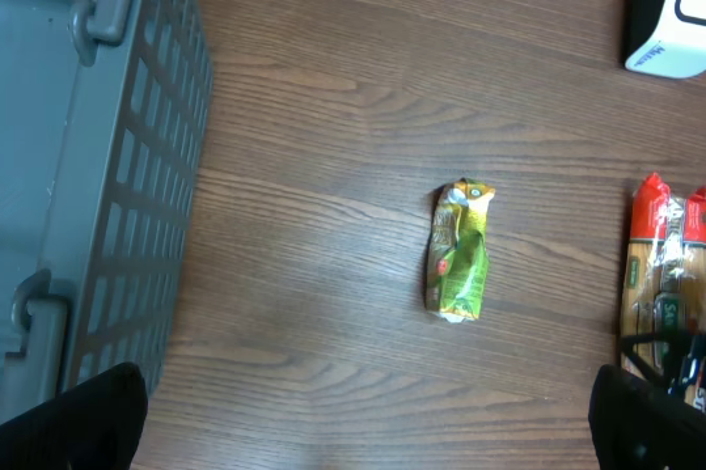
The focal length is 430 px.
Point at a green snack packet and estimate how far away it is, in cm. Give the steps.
Position in the image: (457, 257)
Opposite edges: (452, 322), (465, 179)
Apparent size = √((465 - 452)² + (322 - 179)²) = 144 px
Physical size ≈ 13.6 cm
Distance = focal length × physical size / apparent size = 430 × 13.6 / 144 = 40.6 cm
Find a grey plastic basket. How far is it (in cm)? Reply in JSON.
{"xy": [76, 106], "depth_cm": 17.7}
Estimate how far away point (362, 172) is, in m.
0.434
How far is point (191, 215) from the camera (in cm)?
41.1
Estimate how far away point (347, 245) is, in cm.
42.7
